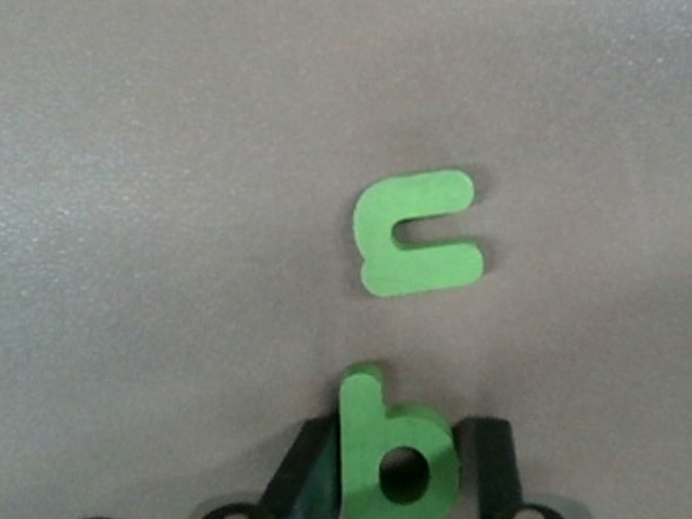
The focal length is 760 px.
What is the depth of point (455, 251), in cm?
14.7
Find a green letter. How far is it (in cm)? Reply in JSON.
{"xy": [399, 457], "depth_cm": 15.7}
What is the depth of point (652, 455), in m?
0.16
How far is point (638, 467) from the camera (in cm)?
16.0
